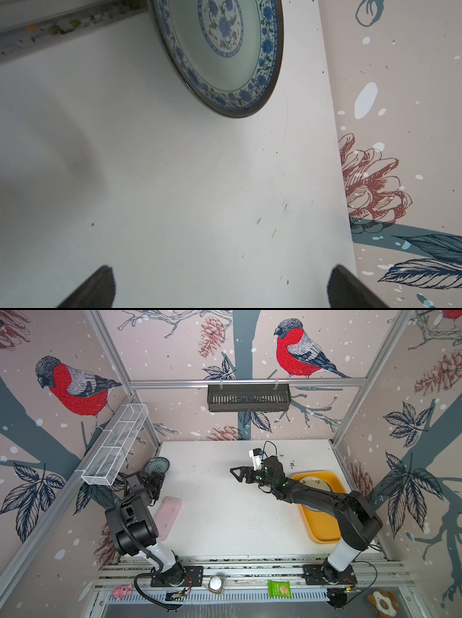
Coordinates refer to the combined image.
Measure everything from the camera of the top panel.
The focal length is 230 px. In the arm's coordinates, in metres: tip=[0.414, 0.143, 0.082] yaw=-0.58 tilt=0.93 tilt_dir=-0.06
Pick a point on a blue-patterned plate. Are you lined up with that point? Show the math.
Blue-patterned plate: at (213, 33)
Spot straight below the gripper: (130, 231)
Error right in the image ≈ 0.067 m
Error up in the image ≈ 0.126 m
Image right, in the arm's axes = (cos(yaw), sin(yaw)) = (cos(-0.58), sin(-0.58)) = (0.836, -0.548)
Image up, in the arm's axes = (-sin(yaw), cos(yaw)) = (0.548, 0.836)
Move = error right · image right + error up · image up = 0.067 · (0.836, -0.548) + 0.126 · (0.548, 0.836) = (0.125, 0.069) m
New position = tip + move = (0.414, 0.143) + (0.125, 0.069) = (0.539, 0.212) m
Length of the move = √(0.125² + 0.069²) = 0.143 m
Lined up (within 0.02 m)? 0.143 ≥ 0.02, so no
